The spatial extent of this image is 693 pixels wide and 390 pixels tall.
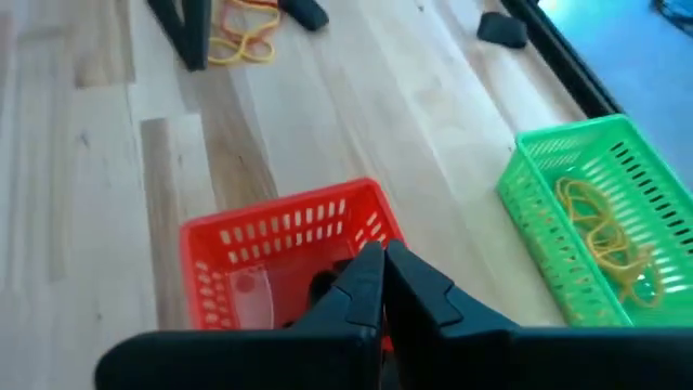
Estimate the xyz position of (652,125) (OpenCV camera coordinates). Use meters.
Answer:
(1.482, -0.345, 1.726)

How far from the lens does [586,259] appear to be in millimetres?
215

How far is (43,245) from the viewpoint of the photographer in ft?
0.710

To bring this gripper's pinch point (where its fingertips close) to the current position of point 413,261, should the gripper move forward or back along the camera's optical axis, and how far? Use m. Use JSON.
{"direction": "back", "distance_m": 0.023}

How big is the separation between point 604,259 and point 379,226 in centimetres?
18.8

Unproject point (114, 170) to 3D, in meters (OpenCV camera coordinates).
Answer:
(-0.169, -0.017, 0.246)

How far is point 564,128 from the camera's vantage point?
10.26 inches

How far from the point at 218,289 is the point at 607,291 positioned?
227 millimetres

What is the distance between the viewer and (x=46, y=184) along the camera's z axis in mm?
234

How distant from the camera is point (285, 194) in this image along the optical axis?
0.853 ft

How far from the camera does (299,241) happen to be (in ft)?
0.760

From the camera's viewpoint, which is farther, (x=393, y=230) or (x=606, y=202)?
(x=606, y=202)

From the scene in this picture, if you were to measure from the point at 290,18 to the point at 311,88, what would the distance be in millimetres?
93

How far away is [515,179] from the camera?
0.262m

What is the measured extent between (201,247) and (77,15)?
0.892 ft

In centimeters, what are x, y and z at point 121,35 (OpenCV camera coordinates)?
(-20.2, -13.9, 30.4)

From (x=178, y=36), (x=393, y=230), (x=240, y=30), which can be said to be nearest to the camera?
(x=178, y=36)

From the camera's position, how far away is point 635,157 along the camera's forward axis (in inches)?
10.77

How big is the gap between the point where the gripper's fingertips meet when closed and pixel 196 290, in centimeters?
10.7

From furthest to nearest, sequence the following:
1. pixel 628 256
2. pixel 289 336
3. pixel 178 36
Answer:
pixel 628 256 > pixel 178 36 > pixel 289 336

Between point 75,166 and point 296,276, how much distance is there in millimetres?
173

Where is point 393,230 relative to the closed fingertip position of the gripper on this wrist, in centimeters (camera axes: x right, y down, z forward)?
(1.2, 0.1, 8.8)

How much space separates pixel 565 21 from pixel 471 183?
230.3cm

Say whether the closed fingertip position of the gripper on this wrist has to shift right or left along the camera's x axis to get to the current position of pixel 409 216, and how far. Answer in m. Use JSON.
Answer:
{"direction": "right", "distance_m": 0.033}

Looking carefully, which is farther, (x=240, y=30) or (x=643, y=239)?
(x=240, y=30)

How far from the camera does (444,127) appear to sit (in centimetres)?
31.7

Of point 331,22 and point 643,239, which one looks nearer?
point 643,239
